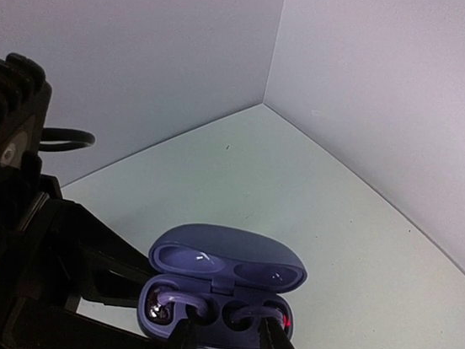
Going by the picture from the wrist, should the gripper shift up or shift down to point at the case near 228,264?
up

